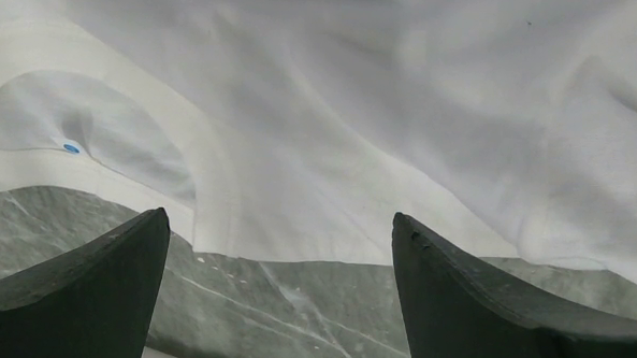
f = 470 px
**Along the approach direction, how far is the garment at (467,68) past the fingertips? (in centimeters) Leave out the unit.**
5.9

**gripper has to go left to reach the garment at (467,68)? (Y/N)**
N.

